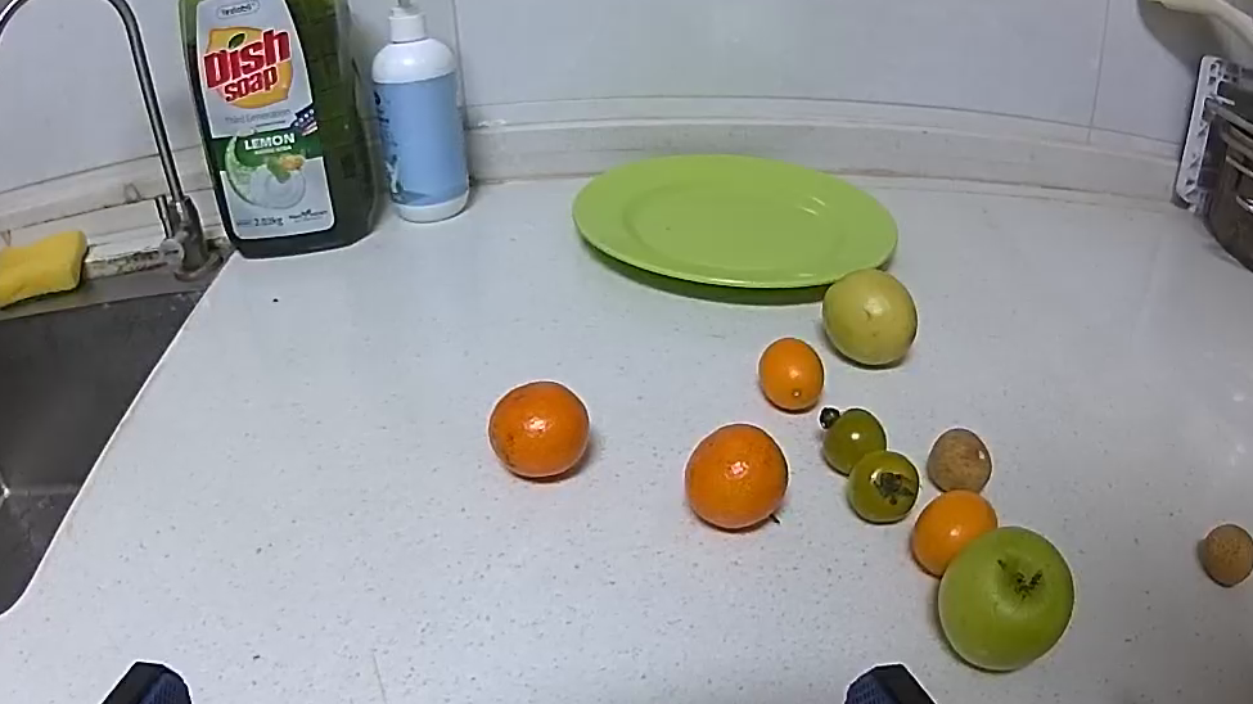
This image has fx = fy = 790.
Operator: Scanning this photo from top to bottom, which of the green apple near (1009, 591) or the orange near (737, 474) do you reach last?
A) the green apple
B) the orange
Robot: A) the green apple
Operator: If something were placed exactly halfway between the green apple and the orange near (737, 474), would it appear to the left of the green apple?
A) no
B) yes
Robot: B) yes
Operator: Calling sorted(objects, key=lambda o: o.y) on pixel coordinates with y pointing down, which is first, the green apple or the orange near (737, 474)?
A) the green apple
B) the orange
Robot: B) the orange
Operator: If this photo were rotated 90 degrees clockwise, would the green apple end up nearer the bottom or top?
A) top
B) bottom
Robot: B) bottom
